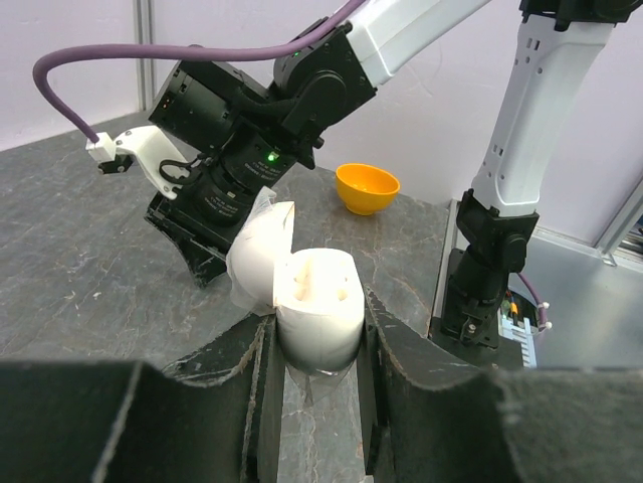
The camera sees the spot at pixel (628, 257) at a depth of 74.7 centimeters.
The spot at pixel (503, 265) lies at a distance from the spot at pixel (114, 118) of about 83.3 centimeters.
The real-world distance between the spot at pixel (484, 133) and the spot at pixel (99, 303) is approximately 67.3 centimeters.
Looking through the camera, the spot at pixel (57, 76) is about 69.8 centimeters away.
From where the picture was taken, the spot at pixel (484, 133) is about 72.7 centimeters away.
